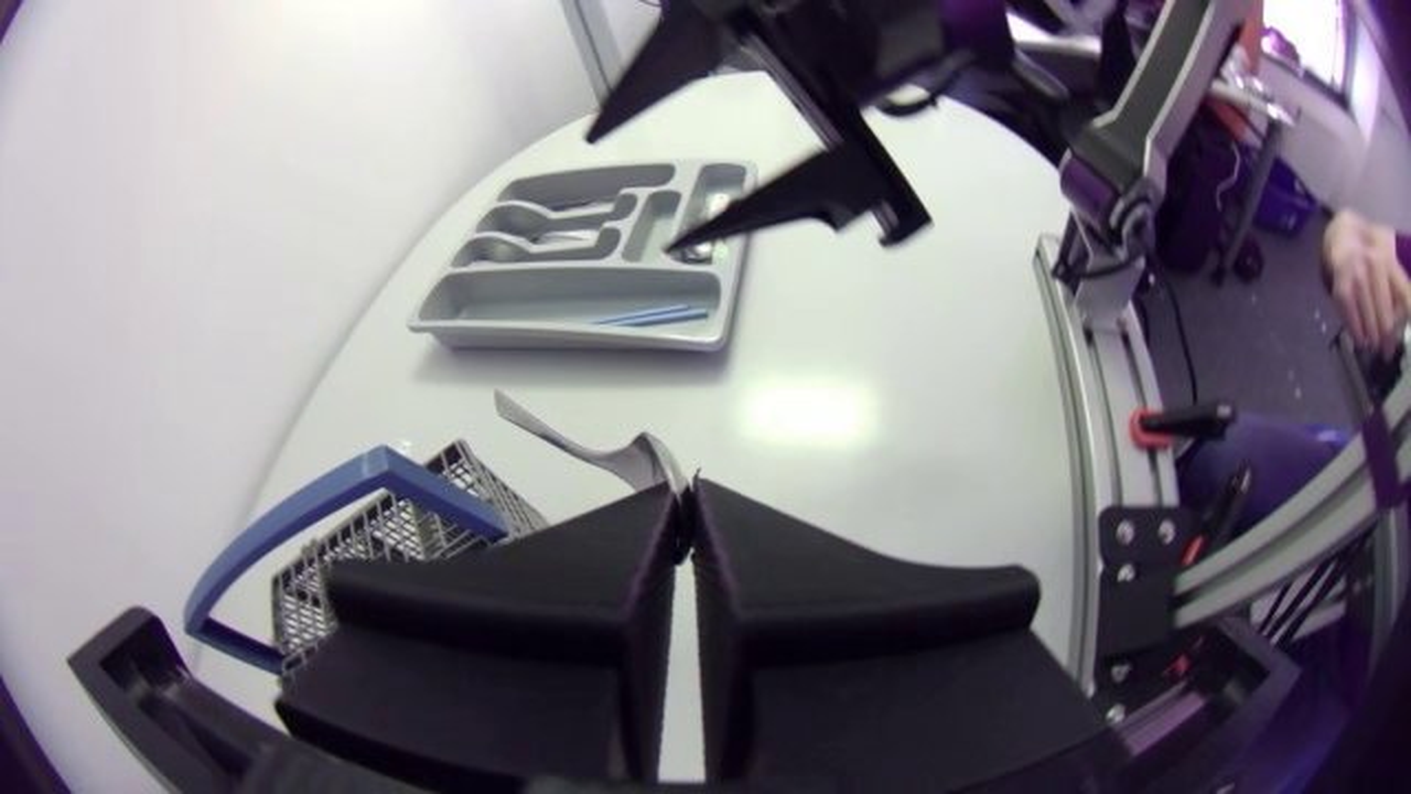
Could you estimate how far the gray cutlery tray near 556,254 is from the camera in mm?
Roughly 569 mm.
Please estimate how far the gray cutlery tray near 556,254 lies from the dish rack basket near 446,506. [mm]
Roughly 410 mm.
